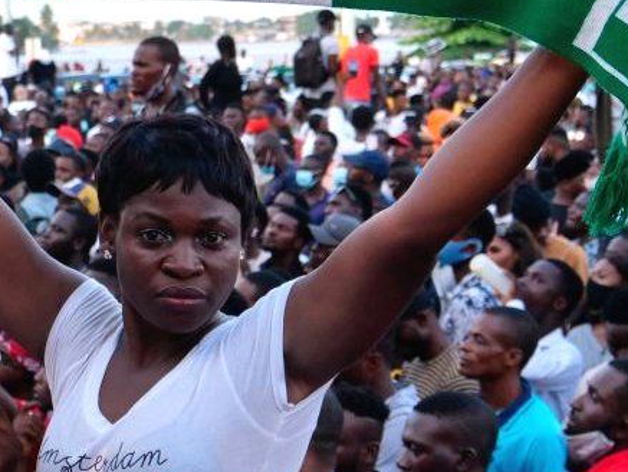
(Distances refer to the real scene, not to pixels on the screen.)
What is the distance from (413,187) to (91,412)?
1.93 ft

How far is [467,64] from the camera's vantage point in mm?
33166

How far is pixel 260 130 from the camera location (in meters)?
13.3

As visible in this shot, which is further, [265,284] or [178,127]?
[265,284]

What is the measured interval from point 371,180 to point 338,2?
23.7 feet

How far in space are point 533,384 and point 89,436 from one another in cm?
395

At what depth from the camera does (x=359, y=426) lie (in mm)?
4290

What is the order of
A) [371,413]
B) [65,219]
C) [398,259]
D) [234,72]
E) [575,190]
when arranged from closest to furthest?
[398,259] < [371,413] < [65,219] < [575,190] < [234,72]

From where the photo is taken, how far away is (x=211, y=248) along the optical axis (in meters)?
2.22

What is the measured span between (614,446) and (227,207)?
9.49 feet

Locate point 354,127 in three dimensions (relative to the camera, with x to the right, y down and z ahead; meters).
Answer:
(0.38, -1.05, 14.44)

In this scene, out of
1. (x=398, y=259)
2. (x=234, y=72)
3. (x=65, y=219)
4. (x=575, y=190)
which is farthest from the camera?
(x=234, y=72)

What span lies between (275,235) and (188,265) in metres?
5.33

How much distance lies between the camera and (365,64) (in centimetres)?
1684

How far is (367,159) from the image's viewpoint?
9.66m

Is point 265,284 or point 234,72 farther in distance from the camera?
point 234,72

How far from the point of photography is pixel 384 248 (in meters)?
2.07

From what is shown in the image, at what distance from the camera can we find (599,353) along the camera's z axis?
658 cm

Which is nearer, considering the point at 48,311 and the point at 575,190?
the point at 48,311

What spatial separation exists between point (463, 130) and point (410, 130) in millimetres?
12603

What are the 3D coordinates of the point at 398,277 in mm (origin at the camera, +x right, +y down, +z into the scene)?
(117, 57, 2081)

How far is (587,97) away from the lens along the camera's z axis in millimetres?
15591

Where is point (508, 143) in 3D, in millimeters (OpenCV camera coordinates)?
(268, -128, 2096)
